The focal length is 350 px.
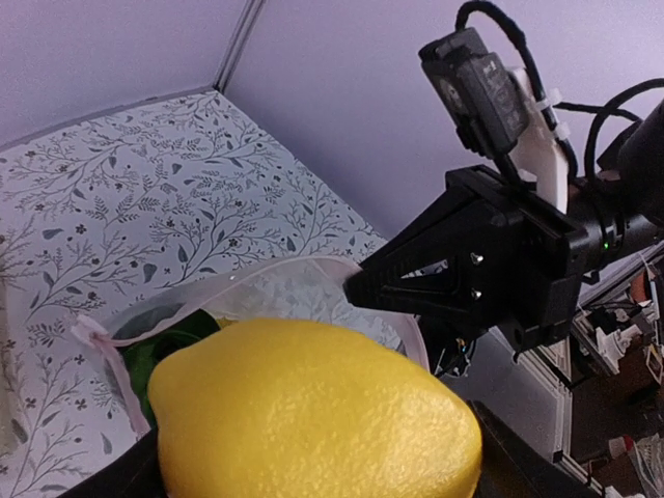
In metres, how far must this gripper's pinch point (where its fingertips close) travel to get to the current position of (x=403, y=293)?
0.091

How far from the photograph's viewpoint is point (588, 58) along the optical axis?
0.449 metres

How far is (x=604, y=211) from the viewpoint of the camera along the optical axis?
151 mm

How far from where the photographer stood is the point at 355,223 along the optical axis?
29.46 inches

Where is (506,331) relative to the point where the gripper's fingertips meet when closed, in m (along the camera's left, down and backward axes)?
(-0.091, -0.007, -0.069)

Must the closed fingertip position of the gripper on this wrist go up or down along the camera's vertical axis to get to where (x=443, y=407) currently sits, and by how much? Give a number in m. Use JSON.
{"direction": "up", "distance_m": 0.019}

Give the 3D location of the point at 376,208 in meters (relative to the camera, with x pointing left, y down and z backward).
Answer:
(-0.108, -0.083, -0.797)

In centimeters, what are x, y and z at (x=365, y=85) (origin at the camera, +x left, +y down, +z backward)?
(-7.8, -33.5, -69.4)

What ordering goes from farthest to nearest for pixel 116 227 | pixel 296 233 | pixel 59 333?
pixel 296 233
pixel 116 227
pixel 59 333

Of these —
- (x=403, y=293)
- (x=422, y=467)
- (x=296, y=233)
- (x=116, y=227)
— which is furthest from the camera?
(x=296, y=233)

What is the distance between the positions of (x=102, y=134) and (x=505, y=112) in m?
0.665

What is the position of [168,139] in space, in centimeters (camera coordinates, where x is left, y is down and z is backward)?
(31.3, -20.5, -62.5)

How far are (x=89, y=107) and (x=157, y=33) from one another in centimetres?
19.8

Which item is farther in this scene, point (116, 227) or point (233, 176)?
point (233, 176)

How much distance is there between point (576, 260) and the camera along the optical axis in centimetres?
12.6

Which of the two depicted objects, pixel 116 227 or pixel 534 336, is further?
pixel 116 227

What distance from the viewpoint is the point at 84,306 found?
370 millimetres

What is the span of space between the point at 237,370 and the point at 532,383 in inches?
35.76

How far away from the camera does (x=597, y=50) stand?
43.4 centimetres

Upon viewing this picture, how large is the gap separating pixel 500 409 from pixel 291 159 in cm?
71.1

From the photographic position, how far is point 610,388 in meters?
2.401

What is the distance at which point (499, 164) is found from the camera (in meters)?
0.146

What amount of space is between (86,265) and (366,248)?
515 mm

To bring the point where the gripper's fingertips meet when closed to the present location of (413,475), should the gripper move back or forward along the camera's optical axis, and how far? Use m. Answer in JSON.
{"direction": "back", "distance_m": 0.039}

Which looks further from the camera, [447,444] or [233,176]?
[233,176]

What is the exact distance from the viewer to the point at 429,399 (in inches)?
2.50

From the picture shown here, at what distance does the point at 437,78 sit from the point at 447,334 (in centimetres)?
55.4
